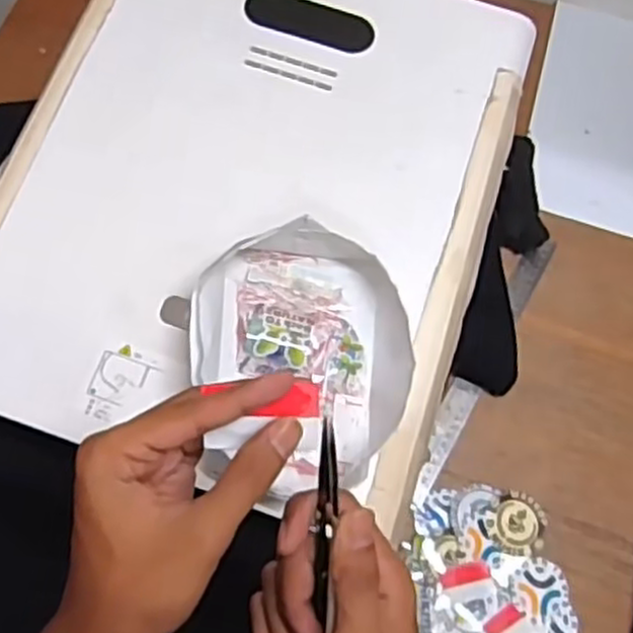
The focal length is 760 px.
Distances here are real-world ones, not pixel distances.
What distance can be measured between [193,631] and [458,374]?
1.148 ft

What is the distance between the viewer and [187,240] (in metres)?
0.620

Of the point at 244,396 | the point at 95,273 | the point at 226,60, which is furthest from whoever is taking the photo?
the point at 226,60

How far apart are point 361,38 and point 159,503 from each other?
1.645 ft

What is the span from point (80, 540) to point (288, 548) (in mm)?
98

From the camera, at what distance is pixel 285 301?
0.596 meters

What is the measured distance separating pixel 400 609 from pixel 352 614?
0.028 metres

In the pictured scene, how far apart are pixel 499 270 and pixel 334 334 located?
28.2 cm

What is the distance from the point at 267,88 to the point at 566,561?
520 mm

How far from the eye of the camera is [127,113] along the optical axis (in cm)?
64.3

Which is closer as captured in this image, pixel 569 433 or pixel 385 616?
pixel 385 616

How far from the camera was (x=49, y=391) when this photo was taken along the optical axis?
0.568 metres

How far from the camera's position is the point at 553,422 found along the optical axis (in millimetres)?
787

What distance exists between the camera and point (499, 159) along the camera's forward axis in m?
0.675

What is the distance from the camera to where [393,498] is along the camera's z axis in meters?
0.578

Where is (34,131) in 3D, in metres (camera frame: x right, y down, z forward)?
(-0.244, -0.161, 0.631)

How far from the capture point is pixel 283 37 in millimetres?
678

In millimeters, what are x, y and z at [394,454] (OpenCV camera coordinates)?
(58, 103, 583)

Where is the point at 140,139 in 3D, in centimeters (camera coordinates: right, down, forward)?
(-15.3, -15.5, 64.0)

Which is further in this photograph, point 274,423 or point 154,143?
point 154,143

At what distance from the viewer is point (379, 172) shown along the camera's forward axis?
25.51 inches

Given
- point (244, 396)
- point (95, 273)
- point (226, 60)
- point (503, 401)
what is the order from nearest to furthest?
1. point (244, 396)
2. point (95, 273)
3. point (226, 60)
4. point (503, 401)

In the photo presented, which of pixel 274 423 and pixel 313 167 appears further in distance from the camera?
pixel 313 167
